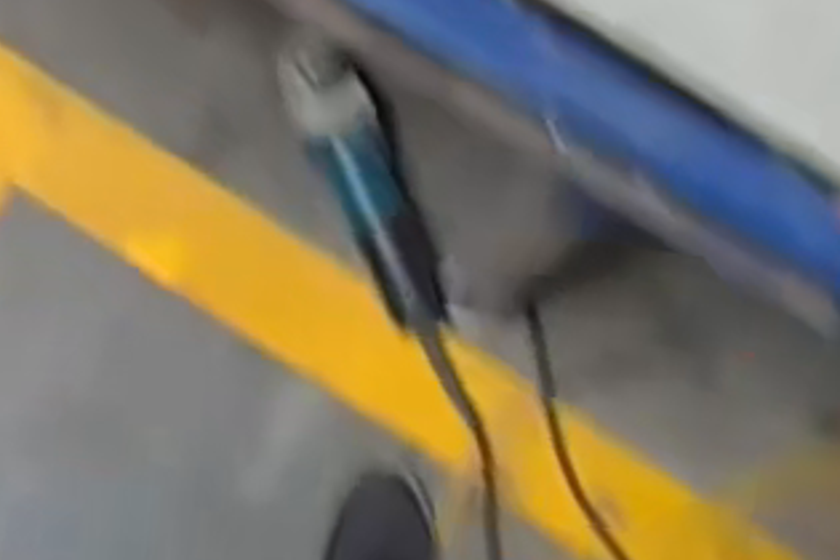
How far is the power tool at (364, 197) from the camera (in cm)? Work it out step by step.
Edges: (302, 41), (444, 326)
Physical span parallel to the image plane ≈ 28.3 cm
Span in pixels = √((444 - 302)² + (326 - 41)²) = 318 px
Focal length ≈ 1490 px
Distance = focal length × physical span / span in pixels = 1490 × 28.3 / 318 = 132.6 cm
